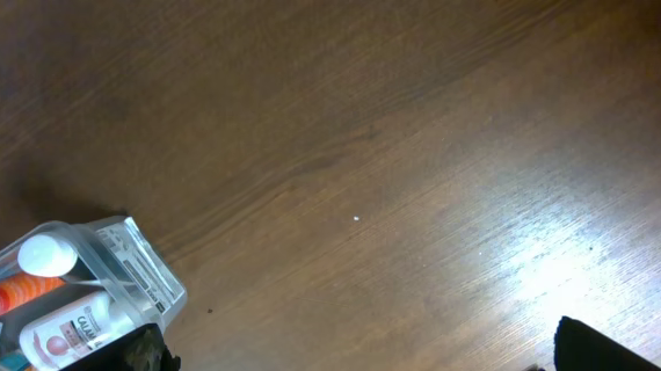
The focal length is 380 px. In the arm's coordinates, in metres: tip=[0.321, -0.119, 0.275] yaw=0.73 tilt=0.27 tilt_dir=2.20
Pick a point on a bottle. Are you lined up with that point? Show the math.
Bottle: at (5, 295)
Where the gripper would land: (339, 196)
Gap right in the image ≈ -0.271 m
Gap up in the image ≈ -0.072 m
Image right, in the arm's axes = (cos(yaw), sin(yaw)) = (cos(0.73), sin(0.73)) = (0.745, 0.667)
Image up, in the arm's axes = (-sin(yaw), cos(yaw)) = (-0.667, 0.745)
Move = gap right × image right + gap up × image up = -0.271 × (0.745, 0.667) + (-0.072) × (-0.667, 0.745) = (-0.154, -0.234) m
Target = tip + move = (0.321, -0.119) + (-0.154, -0.234) = (0.167, -0.353) m
Length of the move = √((-0.154)² + (-0.234)²) = 0.280 m
Lined up (within 0.02 m)? 0.280 ≥ 0.02, so no
